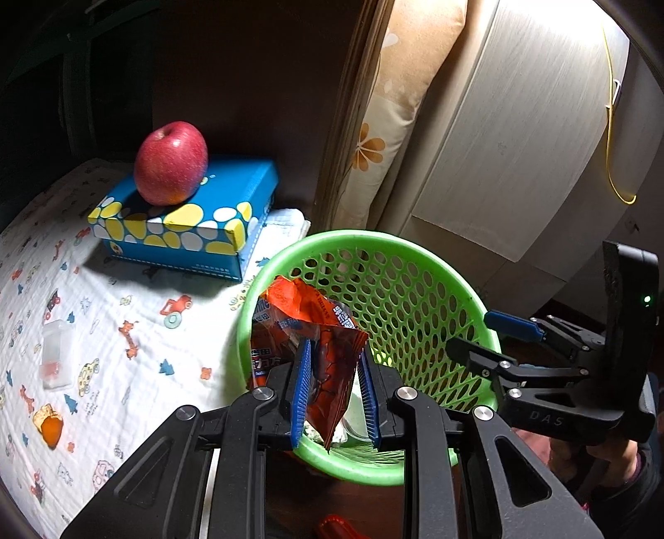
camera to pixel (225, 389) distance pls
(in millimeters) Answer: 203
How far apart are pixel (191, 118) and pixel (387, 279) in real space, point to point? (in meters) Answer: 0.371
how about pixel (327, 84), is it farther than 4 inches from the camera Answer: Yep.
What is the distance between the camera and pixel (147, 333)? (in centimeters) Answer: 22.0
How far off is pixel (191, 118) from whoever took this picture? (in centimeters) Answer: 27.3
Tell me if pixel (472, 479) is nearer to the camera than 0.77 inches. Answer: Nope.
